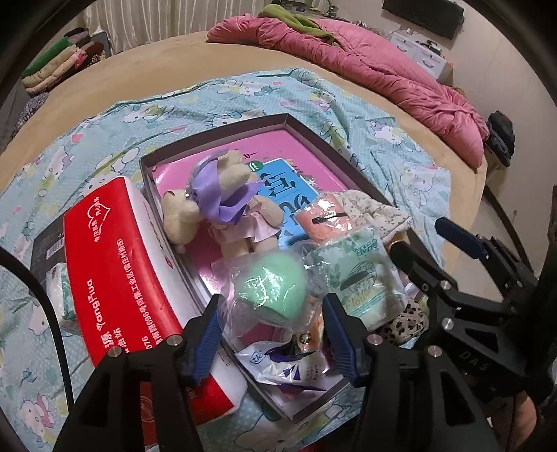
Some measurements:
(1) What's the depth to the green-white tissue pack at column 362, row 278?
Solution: I'd estimate 14 centimetres.
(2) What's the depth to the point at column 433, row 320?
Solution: I'd estimate 8 centimetres.
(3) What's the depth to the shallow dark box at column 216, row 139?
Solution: I'd estimate 25 centimetres.
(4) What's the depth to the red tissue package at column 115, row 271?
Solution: I'd estimate 10 centimetres.
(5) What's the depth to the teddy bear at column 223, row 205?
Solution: I'd estimate 15 centimetres.
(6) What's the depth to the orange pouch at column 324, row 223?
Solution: I'd estimate 18 centimetres.
